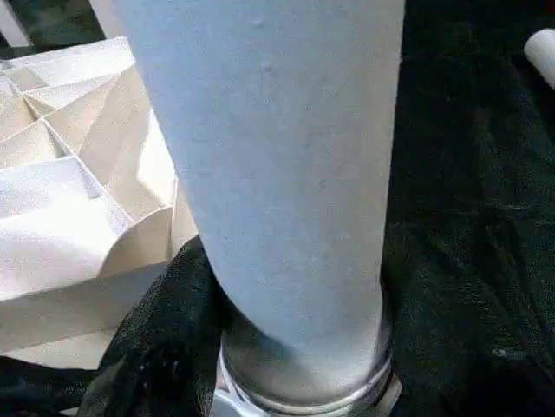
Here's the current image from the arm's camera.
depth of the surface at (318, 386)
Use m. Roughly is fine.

approximately 0.09 meters

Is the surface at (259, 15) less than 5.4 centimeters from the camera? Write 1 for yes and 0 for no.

1

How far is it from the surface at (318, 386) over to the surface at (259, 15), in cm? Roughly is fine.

approximately 9 centimeters

